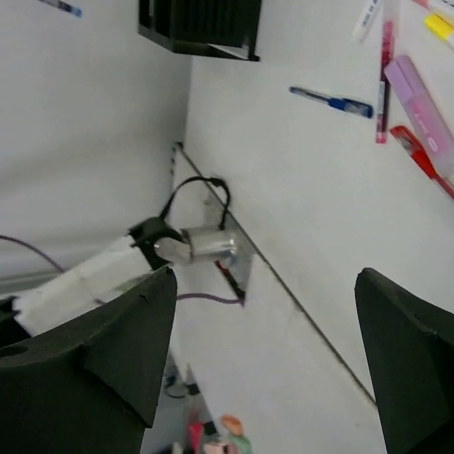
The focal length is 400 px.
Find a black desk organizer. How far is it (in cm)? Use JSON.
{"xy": [189, 13], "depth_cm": 50.1}
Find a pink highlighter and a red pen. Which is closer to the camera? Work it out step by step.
Pink highlighter: pixel (433, 134), depth: about 32.8 cm
Red pen: pixel (400, 133), depth: about 36.5 cm
Comparison: 32.8 < 36.5
Answer: pink highlighter
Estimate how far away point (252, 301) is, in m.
0.670
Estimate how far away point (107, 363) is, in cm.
8.5
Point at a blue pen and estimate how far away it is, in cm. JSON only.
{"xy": [344, 104], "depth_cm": 42.3}
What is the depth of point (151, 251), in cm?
62.6
